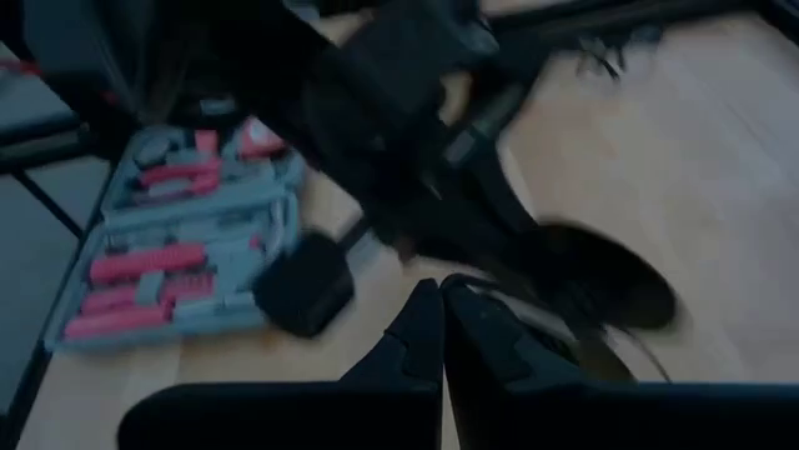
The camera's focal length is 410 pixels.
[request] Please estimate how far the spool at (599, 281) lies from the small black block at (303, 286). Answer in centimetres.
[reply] 12.2 centimetres
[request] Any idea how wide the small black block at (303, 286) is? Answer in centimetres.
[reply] 3.8 centimetres
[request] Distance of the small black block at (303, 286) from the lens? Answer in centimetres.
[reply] 15.1 centimetres
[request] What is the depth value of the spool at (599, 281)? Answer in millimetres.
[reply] 171 millimetres
